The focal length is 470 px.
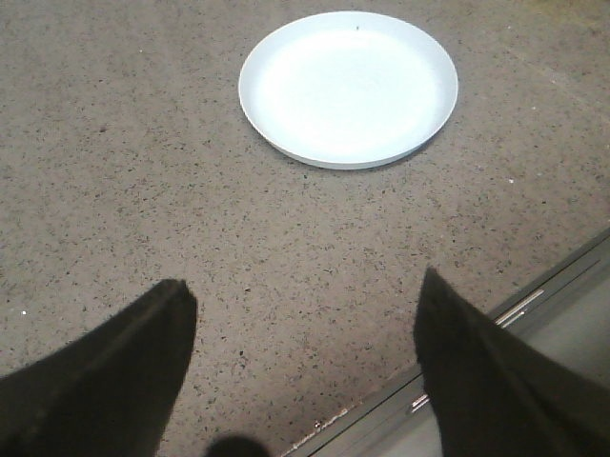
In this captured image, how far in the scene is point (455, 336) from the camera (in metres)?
0.10

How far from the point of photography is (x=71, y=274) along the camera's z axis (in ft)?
1.08

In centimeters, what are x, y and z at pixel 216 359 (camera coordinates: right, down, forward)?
(-5.5, 9.4, 29.1)

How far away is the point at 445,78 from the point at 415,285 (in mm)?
187

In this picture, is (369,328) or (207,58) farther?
(207,58)

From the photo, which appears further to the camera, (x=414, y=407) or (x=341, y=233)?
(x=341, y=233)

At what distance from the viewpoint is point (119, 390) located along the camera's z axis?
0.267ft

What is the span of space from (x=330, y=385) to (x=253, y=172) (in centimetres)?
17.0

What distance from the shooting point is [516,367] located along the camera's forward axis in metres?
0.08

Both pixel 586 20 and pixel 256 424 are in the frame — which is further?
pixel 586 20

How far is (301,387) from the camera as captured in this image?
28.0cm

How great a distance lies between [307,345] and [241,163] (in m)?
0.15

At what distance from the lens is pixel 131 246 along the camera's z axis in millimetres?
339

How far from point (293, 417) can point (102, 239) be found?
0.610 feet

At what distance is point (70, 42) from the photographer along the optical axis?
0.47m

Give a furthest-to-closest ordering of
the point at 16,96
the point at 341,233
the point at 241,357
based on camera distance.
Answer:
the point at 16,96 → the point at 341,233 → the point at 241,357

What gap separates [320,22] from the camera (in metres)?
0.44

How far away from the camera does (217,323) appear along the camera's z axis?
303mm

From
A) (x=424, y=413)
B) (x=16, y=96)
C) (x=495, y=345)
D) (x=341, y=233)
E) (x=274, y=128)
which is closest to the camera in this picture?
(x=495, y=345)

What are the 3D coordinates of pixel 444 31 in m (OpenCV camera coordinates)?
(0.133, -0.168, 0.451)

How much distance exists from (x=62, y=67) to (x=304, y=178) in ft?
0.89

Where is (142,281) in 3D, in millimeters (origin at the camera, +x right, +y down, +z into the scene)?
(-112, 51, 323)

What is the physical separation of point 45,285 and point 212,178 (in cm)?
13.7
